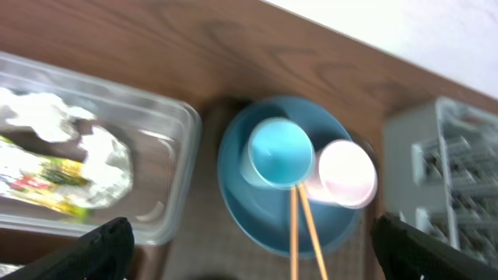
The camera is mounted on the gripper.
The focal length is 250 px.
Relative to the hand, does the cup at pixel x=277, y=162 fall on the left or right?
That's right.
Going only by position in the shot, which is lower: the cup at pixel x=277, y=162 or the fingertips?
The fingertips are lower in the shot.
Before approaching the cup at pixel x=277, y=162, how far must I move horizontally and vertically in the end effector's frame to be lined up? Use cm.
Move 3.2 centimeters right and 8.6 centimeters down.
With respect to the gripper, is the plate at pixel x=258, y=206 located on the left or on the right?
I'd say right.
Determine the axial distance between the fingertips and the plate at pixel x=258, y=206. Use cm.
That'd be 19.5 centimeters.
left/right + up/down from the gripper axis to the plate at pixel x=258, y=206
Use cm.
Move 1.1 centimeters right and 15.6 centimeters down.
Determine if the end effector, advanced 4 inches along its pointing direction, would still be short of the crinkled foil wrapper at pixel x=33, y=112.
Yes
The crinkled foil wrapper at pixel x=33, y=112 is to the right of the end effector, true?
No
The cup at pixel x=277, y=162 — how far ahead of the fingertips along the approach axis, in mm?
It's 193 millimeters.
